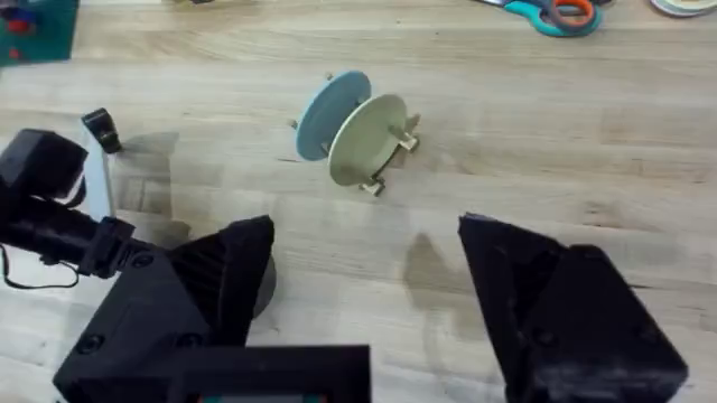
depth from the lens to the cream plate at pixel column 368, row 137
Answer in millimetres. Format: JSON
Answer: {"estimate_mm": 438}
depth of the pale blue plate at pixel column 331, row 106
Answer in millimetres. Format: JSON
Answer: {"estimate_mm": 421}
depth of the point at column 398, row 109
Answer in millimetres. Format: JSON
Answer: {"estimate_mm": 437}
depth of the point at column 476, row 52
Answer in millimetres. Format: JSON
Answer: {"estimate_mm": 497}
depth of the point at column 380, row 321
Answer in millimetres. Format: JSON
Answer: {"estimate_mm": 472}
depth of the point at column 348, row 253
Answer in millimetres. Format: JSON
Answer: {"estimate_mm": 495}
